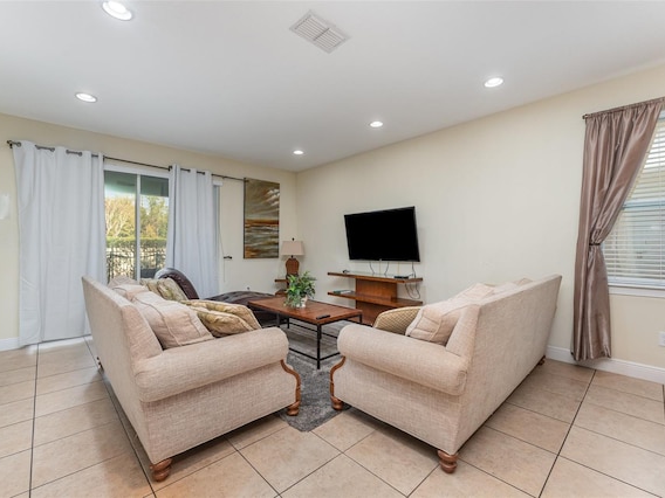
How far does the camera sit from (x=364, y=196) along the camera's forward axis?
15.8 ft

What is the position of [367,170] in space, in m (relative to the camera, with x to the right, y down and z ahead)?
(0.53, -1.20, 4.79)

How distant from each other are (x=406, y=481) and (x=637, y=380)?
242 centimetres

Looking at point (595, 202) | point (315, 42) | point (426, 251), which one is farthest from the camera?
point (426, 251)

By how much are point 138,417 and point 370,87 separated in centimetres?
294

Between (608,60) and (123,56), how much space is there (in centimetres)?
374

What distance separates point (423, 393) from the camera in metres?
1.64

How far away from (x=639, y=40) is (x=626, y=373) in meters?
2.61

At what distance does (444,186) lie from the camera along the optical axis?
12.7 feet

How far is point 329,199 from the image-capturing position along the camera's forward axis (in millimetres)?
5415

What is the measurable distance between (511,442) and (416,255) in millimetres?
2494

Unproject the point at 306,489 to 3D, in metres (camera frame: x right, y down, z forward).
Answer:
(-0.12, 1.11, 1.46)

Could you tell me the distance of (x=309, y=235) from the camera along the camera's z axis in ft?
19.1

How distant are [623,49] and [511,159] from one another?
116 cm

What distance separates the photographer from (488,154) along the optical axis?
3.46 m

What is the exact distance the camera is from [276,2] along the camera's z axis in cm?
188

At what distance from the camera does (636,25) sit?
2.05 m

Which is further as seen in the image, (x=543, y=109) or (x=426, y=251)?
(x=426, y=251)

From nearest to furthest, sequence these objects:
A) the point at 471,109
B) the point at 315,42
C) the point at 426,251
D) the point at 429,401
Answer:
1. the point at 429,401
2. the point at 315,42
3. the point at 471,109
4. the point at 426,251

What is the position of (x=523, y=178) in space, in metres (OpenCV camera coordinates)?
(1.97, -0.73, 3.22)

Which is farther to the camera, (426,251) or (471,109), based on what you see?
(426,251)

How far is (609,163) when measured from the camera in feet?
8.74

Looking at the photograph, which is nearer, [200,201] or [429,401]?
[429,401]
